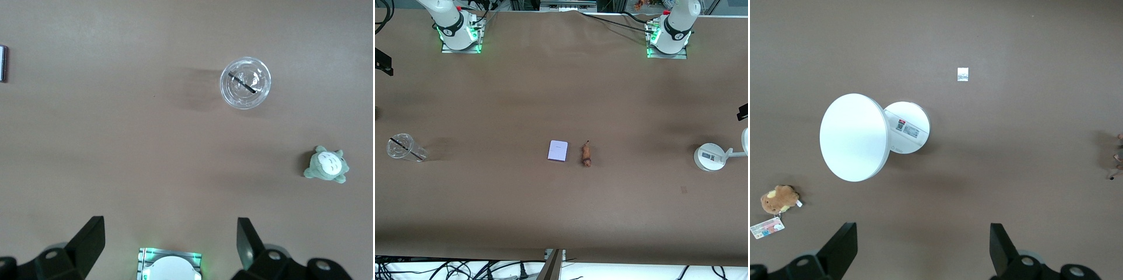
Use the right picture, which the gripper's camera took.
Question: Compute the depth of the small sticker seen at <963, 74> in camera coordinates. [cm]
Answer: 51.3 centimetres

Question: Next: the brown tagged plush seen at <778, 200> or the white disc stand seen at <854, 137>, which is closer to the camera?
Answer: The white disc stand

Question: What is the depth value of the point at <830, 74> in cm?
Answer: 51.8 centimetres

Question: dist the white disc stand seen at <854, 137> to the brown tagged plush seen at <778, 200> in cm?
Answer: 41.0 centimetres

